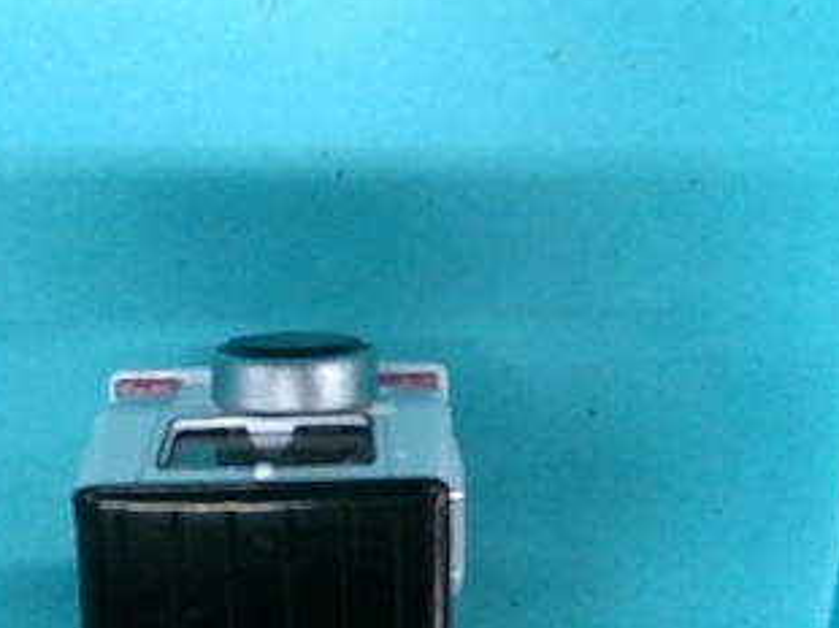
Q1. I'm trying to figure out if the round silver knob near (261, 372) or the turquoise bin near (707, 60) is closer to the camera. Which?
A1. The round silver knob.

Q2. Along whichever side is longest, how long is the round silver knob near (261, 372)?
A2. About 2.1 centimetres.

